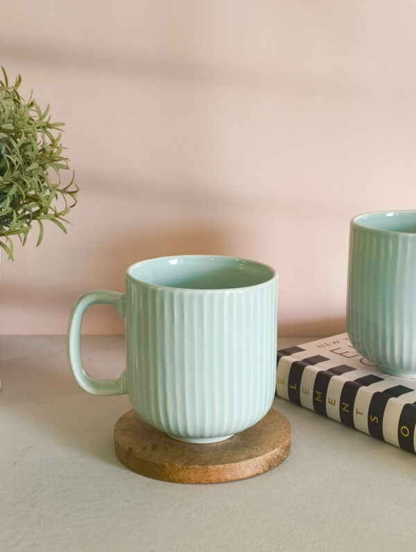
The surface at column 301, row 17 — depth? Approximately 30.4 inches.
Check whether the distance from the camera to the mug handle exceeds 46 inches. No.
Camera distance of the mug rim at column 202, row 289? Approximately 23.0 inches.
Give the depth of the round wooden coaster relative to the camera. Approximately 23.4 inches.
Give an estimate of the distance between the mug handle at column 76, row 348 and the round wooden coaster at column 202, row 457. Approximately 3.9 inches.
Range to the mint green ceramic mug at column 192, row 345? Approximately 22.7 inches.
